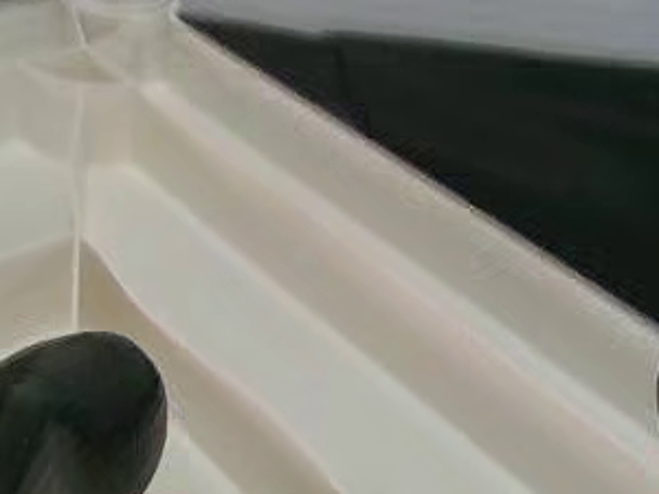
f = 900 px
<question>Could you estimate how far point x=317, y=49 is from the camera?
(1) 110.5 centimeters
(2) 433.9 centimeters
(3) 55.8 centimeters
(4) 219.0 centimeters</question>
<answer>3</answer>
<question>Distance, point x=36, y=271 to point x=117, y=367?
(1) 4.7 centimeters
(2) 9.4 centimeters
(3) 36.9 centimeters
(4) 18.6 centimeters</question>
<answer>4</answer>
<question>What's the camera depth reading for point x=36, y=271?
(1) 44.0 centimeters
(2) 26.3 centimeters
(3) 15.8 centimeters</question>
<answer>2</answer>
